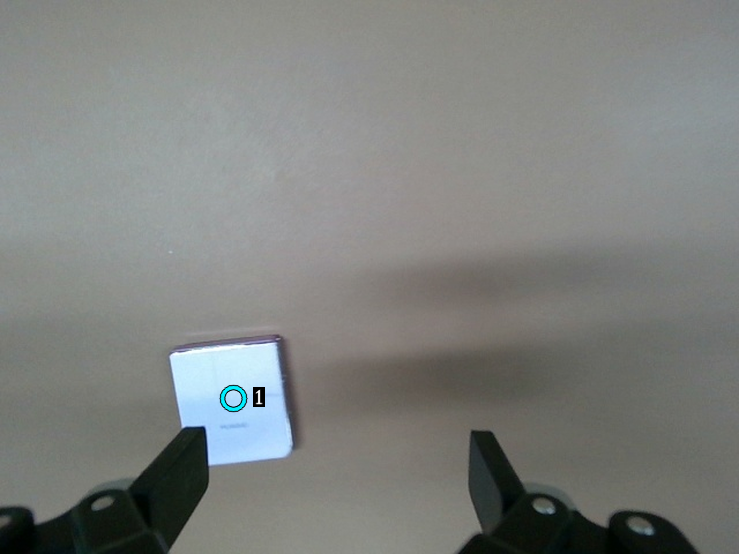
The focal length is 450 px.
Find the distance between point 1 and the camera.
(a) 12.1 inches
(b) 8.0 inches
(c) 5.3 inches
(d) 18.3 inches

(a) 12.1 inches

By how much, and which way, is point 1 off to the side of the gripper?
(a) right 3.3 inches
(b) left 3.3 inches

(b) left 3.3 inches

